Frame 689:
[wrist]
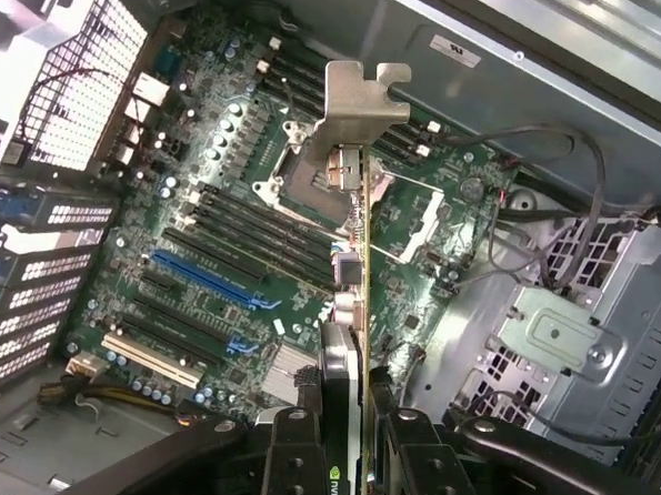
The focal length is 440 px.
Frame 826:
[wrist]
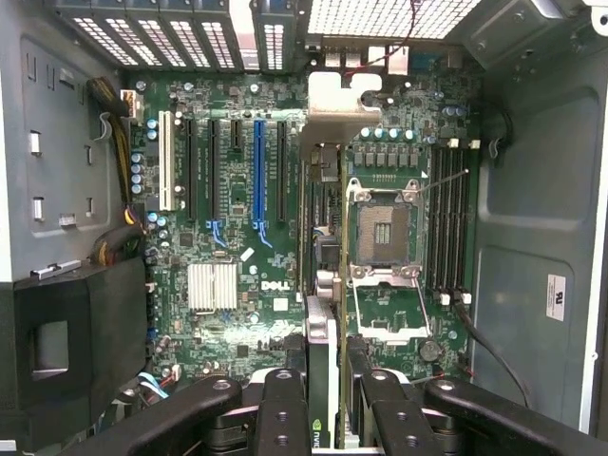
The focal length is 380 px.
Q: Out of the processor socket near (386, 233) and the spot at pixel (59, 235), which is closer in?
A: The spot at pixel (59, 235).
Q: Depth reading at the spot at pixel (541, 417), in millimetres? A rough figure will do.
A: 85 millimetres.
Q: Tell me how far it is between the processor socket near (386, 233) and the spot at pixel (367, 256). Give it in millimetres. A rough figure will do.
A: 29 millimetres.
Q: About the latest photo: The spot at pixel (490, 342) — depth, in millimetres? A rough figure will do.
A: 334 millimetres.
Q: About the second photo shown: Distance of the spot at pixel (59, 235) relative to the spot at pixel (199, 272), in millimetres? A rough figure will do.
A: 124 millimetres.
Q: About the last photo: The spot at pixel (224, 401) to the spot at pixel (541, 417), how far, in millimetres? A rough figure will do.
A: 75 millimetres.
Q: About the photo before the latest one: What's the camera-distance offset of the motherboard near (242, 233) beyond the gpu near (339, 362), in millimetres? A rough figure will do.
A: 220 millimetres.
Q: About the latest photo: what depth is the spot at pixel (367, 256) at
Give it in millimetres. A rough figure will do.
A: 351 millimetres.
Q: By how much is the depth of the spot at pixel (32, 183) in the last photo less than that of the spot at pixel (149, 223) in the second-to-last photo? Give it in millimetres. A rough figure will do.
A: 146 millimetres.
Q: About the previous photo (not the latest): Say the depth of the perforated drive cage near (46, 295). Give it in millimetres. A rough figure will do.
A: 307 millimetres.
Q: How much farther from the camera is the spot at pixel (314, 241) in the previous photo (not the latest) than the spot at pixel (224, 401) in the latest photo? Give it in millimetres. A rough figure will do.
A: 273 millimetres.
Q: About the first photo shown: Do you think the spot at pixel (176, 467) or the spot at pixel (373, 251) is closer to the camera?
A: The spot at pixel (176, 467).
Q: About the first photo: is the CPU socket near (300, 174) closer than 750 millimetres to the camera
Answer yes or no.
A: Yes.
